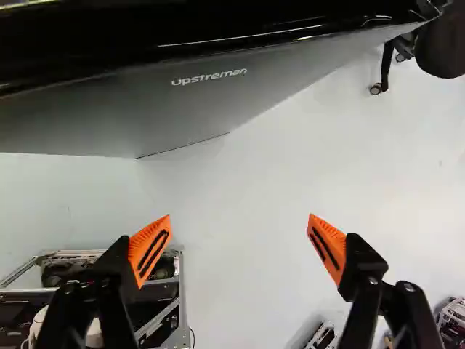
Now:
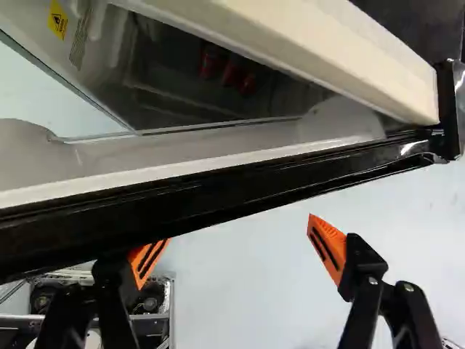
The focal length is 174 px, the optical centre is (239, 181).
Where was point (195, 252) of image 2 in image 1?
[201, 225]
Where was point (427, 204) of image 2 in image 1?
[436, 161]
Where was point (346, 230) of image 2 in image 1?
[352, 193]
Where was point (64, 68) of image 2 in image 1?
out of view
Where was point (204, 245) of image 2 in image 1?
[209, 217]
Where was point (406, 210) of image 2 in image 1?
[414, 168]
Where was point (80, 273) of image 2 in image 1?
[88, 251]
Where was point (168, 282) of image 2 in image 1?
[176, 255]
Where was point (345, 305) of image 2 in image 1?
hidden
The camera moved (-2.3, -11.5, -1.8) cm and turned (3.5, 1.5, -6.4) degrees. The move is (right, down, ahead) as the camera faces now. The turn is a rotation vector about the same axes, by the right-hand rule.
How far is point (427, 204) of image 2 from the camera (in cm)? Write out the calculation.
In image 1: (436, 161)
Lens distortion: too large to triangulate
Depth ≈ 163.9 cm
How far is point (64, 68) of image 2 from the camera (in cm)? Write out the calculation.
In image 1: out of view, so can't triangulate
Depth ≈ 20.9 cm
